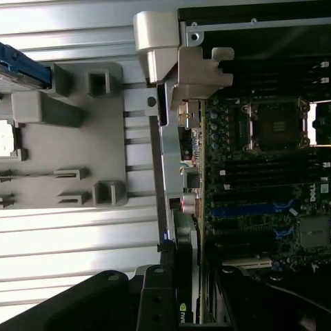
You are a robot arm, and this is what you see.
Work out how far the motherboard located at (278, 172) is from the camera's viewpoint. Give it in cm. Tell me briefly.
About 38.3 centimeters.
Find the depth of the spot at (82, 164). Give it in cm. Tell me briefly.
About 40.1 centimeters from the camera.
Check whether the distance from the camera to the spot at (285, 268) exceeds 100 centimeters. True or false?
False
